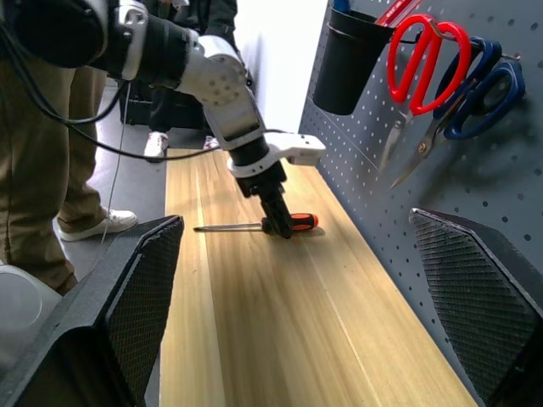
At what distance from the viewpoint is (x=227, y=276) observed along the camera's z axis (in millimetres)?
396

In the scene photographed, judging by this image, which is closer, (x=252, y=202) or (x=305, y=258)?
(x=305, y=258)

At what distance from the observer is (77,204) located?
3.501ft

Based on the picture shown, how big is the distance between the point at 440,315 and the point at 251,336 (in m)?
0.274

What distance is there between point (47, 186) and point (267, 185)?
0.669m

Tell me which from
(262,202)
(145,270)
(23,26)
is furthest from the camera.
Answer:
(262,202)

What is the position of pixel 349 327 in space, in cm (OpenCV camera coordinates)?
(8.8, 13.9, 36.5)

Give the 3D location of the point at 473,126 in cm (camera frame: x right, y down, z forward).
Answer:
(18.4, -6.7, 29.9)

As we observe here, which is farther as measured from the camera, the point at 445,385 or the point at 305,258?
the point at 305,258

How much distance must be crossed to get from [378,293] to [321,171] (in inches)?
12.11

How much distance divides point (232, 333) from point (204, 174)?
0.331 m

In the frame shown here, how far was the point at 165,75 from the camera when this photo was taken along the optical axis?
0.304 metres

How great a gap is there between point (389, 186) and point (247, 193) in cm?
19.6

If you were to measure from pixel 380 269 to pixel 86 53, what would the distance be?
41.5 cm

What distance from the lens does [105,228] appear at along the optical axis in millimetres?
1192

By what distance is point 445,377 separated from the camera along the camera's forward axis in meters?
0.337

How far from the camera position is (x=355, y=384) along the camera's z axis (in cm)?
31.2

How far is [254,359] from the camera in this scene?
0.313 meters

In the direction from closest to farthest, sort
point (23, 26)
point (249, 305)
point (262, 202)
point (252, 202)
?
point (23, 26), point (249, 305), point (262, 202), point (252, 202)

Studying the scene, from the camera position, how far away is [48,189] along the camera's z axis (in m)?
0.814

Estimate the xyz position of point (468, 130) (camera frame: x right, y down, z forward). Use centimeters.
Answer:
(17.2, -6.1, 28.5)

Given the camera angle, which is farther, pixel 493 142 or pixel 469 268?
pixel 493 142

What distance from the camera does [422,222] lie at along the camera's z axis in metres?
0.096
